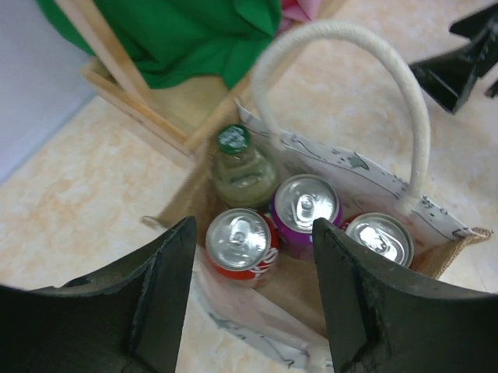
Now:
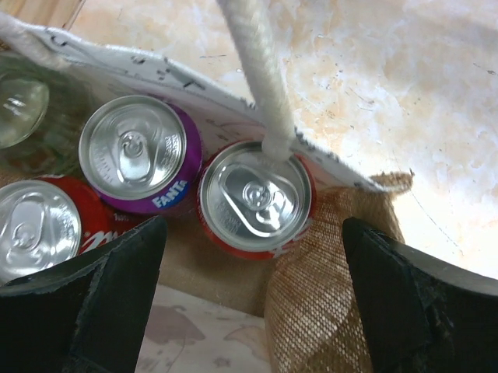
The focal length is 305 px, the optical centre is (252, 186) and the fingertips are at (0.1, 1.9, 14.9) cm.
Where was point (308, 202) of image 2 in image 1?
[410, 258]
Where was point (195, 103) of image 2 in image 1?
[348, 180]
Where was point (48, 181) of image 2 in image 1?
[255, 211]
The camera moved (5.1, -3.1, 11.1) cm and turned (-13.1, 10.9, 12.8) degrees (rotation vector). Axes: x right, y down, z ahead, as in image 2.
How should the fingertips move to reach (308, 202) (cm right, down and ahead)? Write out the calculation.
Match in image 1: (410, 258)
Lens distortion: small
With the camera's turn undone = (410, 258) rotated by (13.1, -10.9, -12.8) degrees = (344, 158)
Parallax in y = 158 - 202 = -44 px
Pixels from centre = 158 - 186 = -28 px
Depth = (focal length * move down - pixels from centre * move ahead) / parallax = (305 * (-3.1) - (-28) * 11.1) / (-44) = (-945.5 - (-310.8)) / (-44) = -634.7 / (-44) = 14.4 cm
Right of the camera = (x - centre x) * depth / focal length = (308 - 252) * 14.4 / 305 = 2.6 cm
Down from the camera = (y - centre y) * depth / focal length = (202 - 186) * 14.4 / 305 = 0.8 cm
From the fingertips = (right, down, depth) - fingertips = (2.6, 0.8, 14.4) - (0.1, 1.9, 14.9) = (2.5, -1.1, -0.5) cm
If I closed now, would that point be between the fingertips? maybe
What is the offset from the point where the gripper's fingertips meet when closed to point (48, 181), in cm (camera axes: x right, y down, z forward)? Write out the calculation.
Match in image 1: (255, 211)
Lens distortion: small
With the camera's turn undone = (255, 211) rotated by (13.1, -10.9, -12.8) degrees = (194, 146)
Parallax in x = 194 - 48 = 146 px
Pixels from centre = 194 - 252 = -58 px
Depth = (focal length * move right - pixels from centre * move ahead) / parallax = (305 * 5.1 - (-58) * 11.1) / 146 = (1555.5 - (-643.8)) / 146 = 2199.3 / 146 = 15.1 cm
Right of the camera: about -10.3 cm
Down from the camera: about -0.3 cm
From the fingertips = (right, down, depth) - fingertips = (-10.3, -0.3, 15.1) - (0.1, 1.9, 14.9) = (-10.4, -2.2, 0.2) cm
If I closed now, would that point be between the fingertips? no
